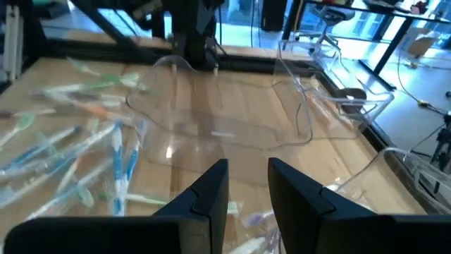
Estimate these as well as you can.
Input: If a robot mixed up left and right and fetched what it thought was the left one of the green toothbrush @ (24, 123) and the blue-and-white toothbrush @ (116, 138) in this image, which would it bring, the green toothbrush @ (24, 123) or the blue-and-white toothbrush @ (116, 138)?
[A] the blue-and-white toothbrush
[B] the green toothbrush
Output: A
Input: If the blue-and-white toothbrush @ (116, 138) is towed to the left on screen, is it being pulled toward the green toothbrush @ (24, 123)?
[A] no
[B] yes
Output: B
